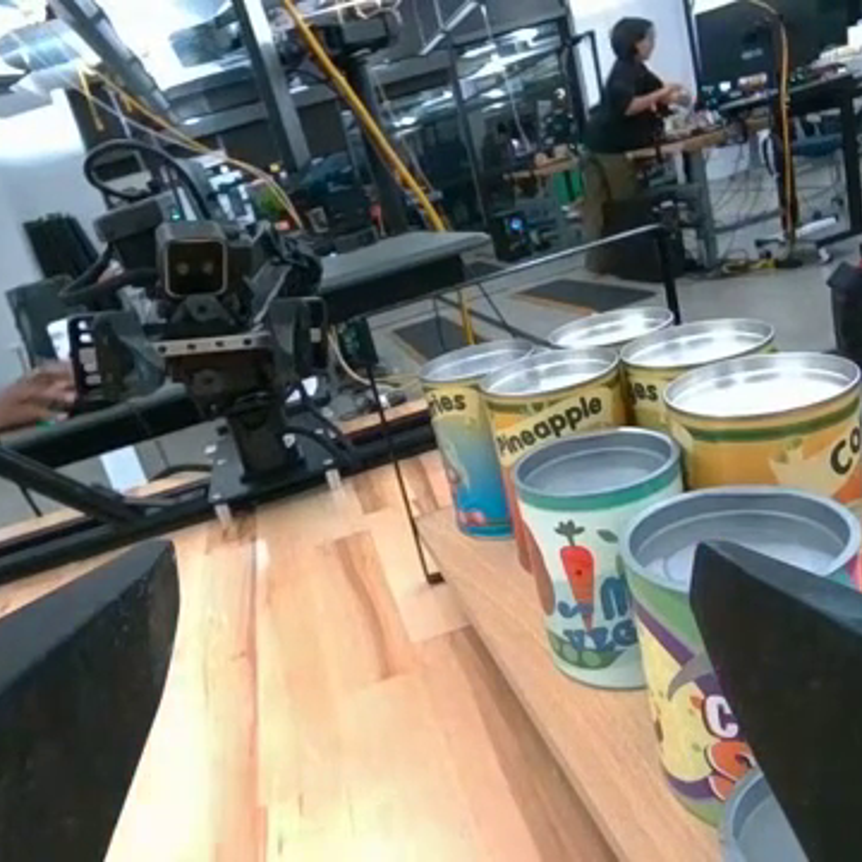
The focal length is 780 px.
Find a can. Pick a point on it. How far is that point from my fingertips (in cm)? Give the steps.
Where the fingertips would meet: at (450, 565), depth ≈ 10.9 cm
Can: at (597, 475), depth ≈ 30.4 cm
Forward = object depth − fingertip depth = 30.4 − 10.9 = 19.5 cm
Right of the fingertips ≈ 7.7 cm
Down from the fingertips ≈ -0.2 cm
Straight-line distance = √(forward² + right² + down²) = √(19.5² + 7.7² + (-0.2)²) = 21.0 cm
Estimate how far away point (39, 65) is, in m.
4.205
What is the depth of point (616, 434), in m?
0.313
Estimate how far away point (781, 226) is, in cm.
424.3
